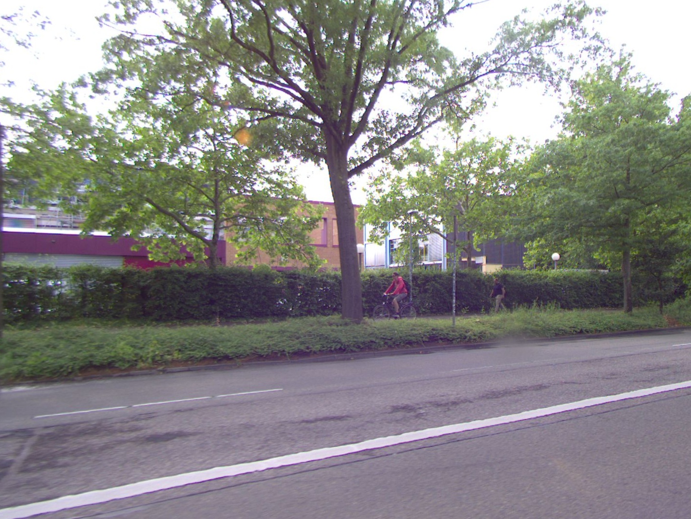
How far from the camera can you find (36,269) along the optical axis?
16.7 meters

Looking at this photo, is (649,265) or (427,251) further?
(427,251)

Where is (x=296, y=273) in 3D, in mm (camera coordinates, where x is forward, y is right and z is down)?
(20095, -2007, 569)

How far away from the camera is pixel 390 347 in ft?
36.8

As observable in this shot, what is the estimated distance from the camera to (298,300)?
65.6 feet

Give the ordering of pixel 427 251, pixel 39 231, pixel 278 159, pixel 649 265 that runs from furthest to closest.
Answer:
pixel 427 251 → pixel 39 231 → pixel 278 159 → pixel 649 265

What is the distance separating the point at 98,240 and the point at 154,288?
45.5ft

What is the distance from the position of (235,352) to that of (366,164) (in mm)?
7205

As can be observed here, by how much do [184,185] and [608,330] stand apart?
1689 cm

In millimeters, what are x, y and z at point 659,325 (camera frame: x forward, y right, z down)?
(15895, 11068, 2227)

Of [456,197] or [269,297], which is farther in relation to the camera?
[456,197]

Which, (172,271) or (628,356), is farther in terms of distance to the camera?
(172,271)

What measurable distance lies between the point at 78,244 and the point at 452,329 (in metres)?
25.6

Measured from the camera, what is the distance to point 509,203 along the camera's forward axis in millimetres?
25505

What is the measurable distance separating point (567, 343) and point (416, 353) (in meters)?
3.90

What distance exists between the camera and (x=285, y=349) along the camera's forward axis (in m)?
10.3

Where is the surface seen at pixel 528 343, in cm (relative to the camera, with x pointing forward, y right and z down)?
(1117, 443, 195)

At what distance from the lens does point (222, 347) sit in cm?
998

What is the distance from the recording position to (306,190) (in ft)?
72.1

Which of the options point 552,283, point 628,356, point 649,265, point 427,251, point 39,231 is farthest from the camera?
point 427,251

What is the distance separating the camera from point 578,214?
736 inches

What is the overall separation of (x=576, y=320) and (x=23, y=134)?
1526 centimetres

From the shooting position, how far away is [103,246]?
99.7ft
